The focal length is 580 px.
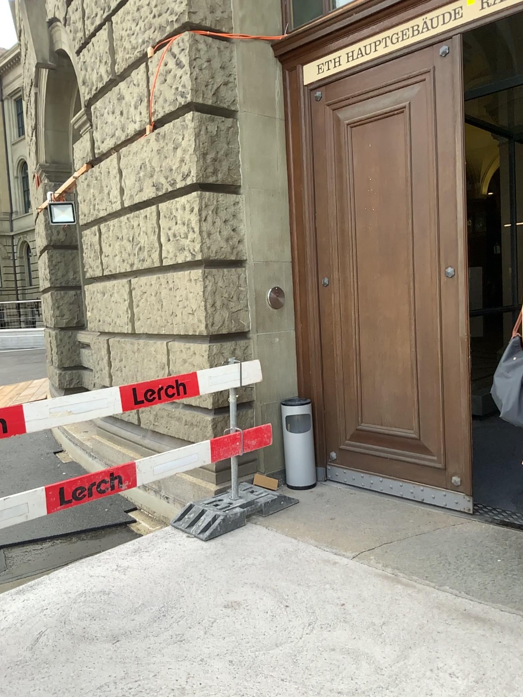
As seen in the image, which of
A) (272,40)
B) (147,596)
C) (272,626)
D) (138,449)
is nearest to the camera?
(272,626)

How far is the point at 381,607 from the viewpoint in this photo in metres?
2.59

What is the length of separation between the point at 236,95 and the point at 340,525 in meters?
2.94

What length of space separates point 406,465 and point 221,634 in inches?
70.4

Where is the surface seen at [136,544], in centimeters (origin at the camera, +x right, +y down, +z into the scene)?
(-74, 116, 339)

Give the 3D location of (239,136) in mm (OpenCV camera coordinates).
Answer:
(-160, -1471, 4070)

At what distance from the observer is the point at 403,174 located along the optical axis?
3627mm

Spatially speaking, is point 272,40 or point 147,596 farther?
point 272,40

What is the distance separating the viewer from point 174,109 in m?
3.99

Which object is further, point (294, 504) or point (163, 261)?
point (163, 261)

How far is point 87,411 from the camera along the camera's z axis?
10.2 feet

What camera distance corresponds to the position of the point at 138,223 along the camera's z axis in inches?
182

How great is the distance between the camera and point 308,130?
4.09 metres

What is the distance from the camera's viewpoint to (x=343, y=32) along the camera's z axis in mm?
3764

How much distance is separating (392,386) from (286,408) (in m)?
0.77

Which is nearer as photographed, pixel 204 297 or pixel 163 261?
pixel 204 297

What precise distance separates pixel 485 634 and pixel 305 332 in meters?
2.37

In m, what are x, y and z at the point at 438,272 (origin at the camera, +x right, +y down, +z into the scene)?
(1.06, -0.45, 3.52)

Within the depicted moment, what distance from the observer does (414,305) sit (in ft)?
12.0

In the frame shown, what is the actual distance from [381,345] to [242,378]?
97 centimetres

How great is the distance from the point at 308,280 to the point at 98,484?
6.63 feet

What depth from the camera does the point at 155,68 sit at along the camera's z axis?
413cm

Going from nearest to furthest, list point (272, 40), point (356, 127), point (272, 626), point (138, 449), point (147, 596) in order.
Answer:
point (272, 626), point (147, 596), point (356, 127), point (272, 40), point (138, 449)
